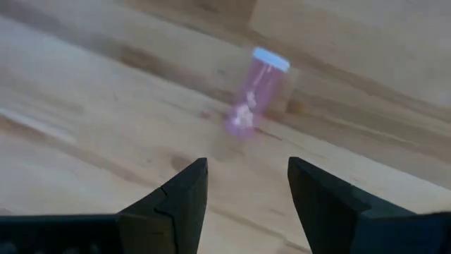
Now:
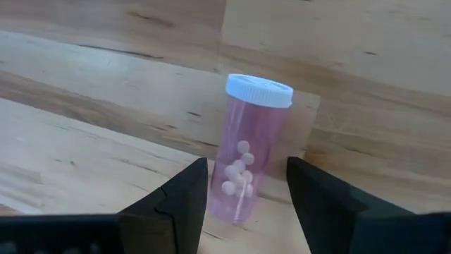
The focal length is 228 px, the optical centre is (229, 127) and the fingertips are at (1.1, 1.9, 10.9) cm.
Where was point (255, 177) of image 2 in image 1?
[255, 116]
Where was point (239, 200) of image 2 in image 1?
[242, 131]
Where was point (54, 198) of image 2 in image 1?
[91, 127]
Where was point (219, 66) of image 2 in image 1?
[243, 44]
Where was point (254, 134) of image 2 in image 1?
[259, 89]
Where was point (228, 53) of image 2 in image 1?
[251, 36]
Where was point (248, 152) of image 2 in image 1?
[253, 99]
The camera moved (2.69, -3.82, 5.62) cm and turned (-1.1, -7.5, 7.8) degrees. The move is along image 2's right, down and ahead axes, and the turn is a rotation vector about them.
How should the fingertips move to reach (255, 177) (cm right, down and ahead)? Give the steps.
Same point in image 1: (255, 116)
Lens distortion: small
Corrected for the turn = (255, 116) rotated by (1.1, 7.5, -7.8) degrees = (284, 106)
Disparity in y = 106 - 177 = -71 px
Pixels from centre = 106 - 127 = -21 px
Depth = (focal length · move down - pixels from centre · move ahead) / disparity = (228 · (-3.82) - (-21) · 5.62) / (-71) = (-870.96 - (-118.02)) / (-71) = -752.94 / (-71) = 10.6 cm
Right of the camera = (x - centre x) · depth / focal length = (255 - 229) · 10.6 / 228 = 1.2 cm
Down from the camera = (y - centre y) · depth / focal length = (177 - 127) · 10.6 / 228 = 2.3 cm
From the fingertips = (right, down, depth) - fingertips = (1.2, 2.3, 10.6) - (1.1, 1.9, 10.9) = (0.1, 0.4, -0.3) cm
Is that point where the fingertips would close? yes
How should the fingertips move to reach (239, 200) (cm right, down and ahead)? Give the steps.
Same point in image 1: (242, 131)
Lens distortion: small
Corrected for the turn = (242, 131) rotated by (1.1, 7.5, -7.8) degrees = (272, 123)
Disparity in y = 123 - 200 = -77 px
Pixels from centre = 123 - 127 = -4 px
Depth = (focal length · move down - pixels from centre · move ahead) / disparity = (228 · (-3.82) - (-4) · 5.62) / (-77) = (-870.96 - (-22.48)) / (-77) = -848.48 / (-77) = 11.0 cm
Right of the camera = (x - centre x) · depth / focal length = (239 - 229) · 11.0 / 228 = 0.5 cm
Down from the camera = (y - centre y) · depth / focal length = (200 - 127) · 11.0 / 228 = 3.5 cm
From the fingertips = (right, down, depth) - fingertips = (0.5, 3.5, 11.0) - (1.1, 1.9, 10.9) = (-0.6, 1.6, 0.1) cm
Is that point where the fingertips would close? maybe
